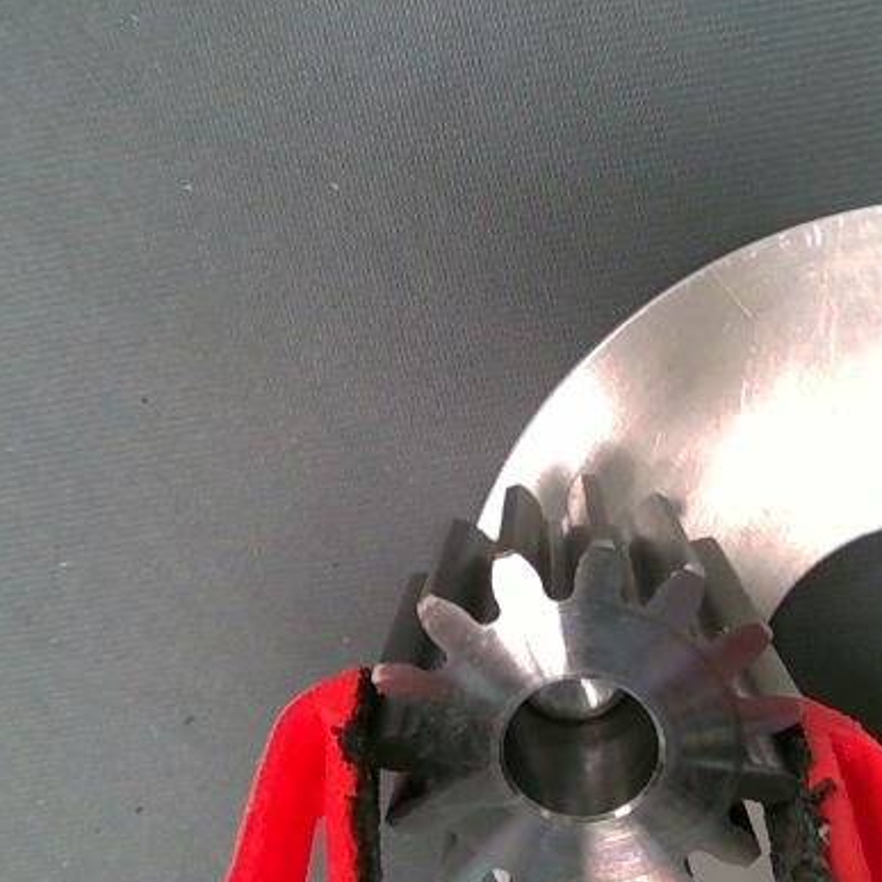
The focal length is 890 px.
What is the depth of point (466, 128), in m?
0.121
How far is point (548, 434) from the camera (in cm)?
11.6
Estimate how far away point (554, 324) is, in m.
0.125
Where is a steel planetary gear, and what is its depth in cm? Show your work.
Position in the image: (575, 728)
Opposite edges: (449, 546), (690, 867)
Span in the image = sqrt((690 - 449)**2 + (867 - 546)**2) = 401 px
Actual span ~ 3.9 cm
Depth = focal length * actual span / span in the image = 890 * 3.9 / 401 = 8.7 cm
